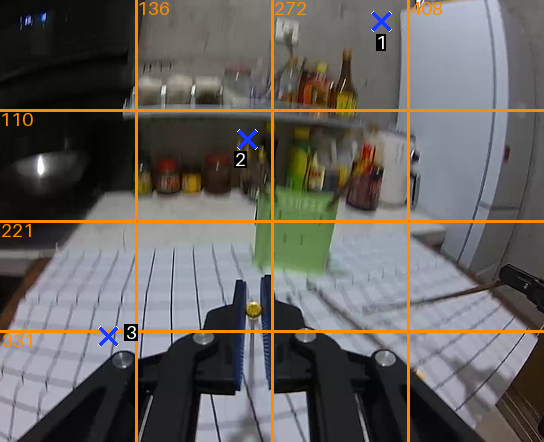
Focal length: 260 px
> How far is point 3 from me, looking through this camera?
26.3 centimeters
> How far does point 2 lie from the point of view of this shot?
87.9 centimeters
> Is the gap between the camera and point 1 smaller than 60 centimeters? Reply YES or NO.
NO
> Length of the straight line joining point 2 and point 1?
85.4 centimeters
